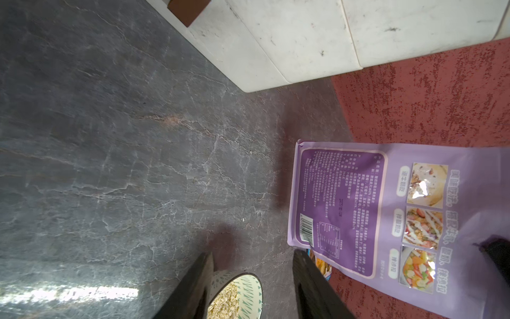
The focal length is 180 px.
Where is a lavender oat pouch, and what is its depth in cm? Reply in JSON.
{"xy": [395, 209], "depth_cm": 19.9}
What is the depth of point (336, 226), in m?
0.242
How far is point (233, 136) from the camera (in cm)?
26.0
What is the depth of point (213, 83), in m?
0.229
